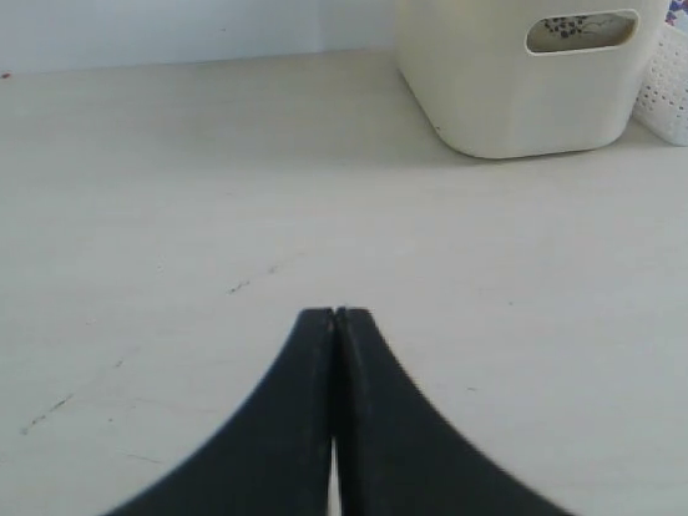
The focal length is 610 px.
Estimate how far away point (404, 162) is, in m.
0.49
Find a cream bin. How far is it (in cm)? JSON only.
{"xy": [522, 80], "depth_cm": 44.0}
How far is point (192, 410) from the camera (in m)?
0.31
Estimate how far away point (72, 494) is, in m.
0.28
